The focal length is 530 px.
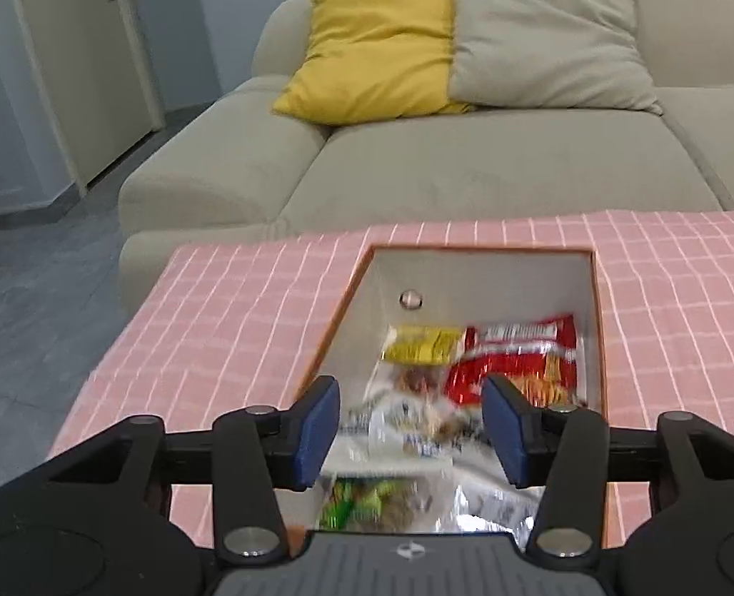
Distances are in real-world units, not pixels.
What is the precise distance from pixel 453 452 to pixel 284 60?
45.75 inches

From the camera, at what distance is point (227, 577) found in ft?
0.18

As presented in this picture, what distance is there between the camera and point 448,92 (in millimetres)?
1002

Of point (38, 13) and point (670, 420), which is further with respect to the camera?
point (38, 13)

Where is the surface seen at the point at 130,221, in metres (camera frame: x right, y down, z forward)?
(-0.442, -0.135, 0.914)

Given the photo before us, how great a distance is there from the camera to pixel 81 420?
533 millimetres

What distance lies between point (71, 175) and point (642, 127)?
7.486 feet

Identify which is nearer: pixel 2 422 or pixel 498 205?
pixel 498 205

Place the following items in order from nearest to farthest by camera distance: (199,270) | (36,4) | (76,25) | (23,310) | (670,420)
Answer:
(670,420) < (199,270) < (23,310) < (36,4) < (76,25)

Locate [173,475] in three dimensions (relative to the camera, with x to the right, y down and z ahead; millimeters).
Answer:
(-38, 35, 95)

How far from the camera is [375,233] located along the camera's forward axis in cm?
73.9

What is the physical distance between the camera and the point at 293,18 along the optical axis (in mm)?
1254

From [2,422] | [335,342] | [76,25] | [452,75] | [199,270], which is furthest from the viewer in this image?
[76,25]

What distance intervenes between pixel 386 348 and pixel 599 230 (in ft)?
1.11

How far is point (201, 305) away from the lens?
2.182 ft

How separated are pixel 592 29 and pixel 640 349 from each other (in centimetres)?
81.0

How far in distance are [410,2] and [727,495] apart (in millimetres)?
1231

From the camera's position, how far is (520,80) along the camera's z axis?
952mm

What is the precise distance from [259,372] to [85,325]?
109.0cm

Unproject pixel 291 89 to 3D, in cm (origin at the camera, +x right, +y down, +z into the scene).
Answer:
(-16.7, -44.3, 107.3)

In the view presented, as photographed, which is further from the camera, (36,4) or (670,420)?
(36,4)

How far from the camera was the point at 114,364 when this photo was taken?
0.60 m

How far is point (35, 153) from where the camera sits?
1.91m
